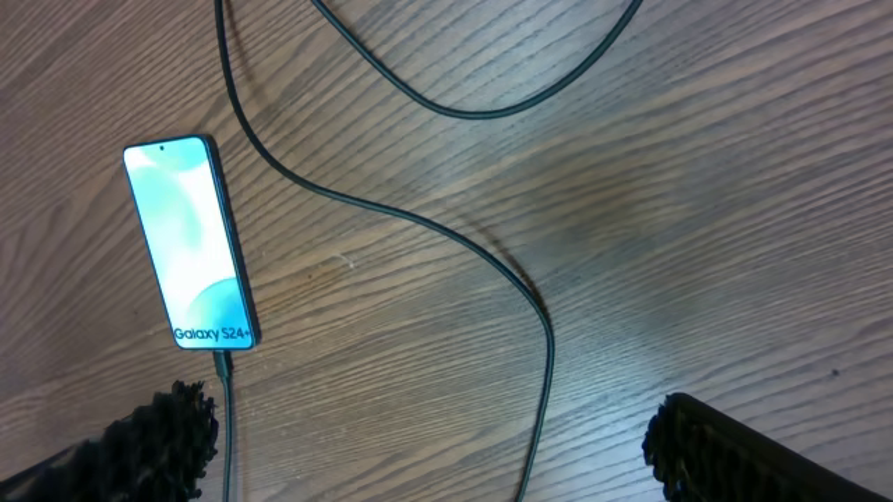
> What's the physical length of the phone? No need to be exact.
Approx. 156 millimeters
